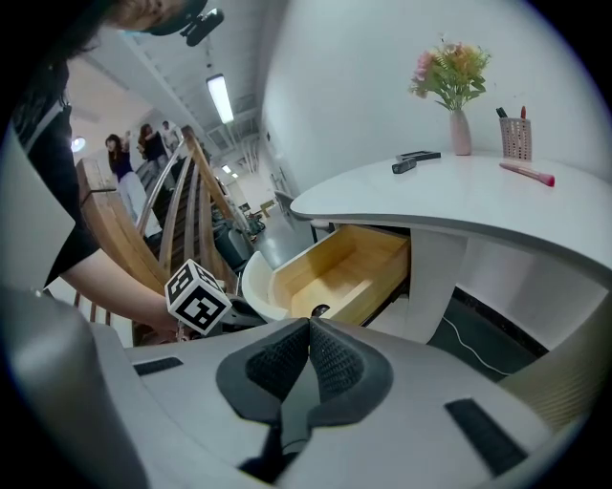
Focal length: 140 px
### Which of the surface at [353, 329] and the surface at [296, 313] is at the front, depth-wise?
The surface at [353, 329]

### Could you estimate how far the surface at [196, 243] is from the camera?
46.9 in

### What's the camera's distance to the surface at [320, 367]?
3.2 in

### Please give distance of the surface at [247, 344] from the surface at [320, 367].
2.1 in

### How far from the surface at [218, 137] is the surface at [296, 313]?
159.4 in

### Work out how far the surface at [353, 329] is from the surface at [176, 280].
8.9 in

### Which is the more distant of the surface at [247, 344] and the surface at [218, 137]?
The surface at [218, 137]

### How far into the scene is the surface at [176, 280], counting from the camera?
6.2 in

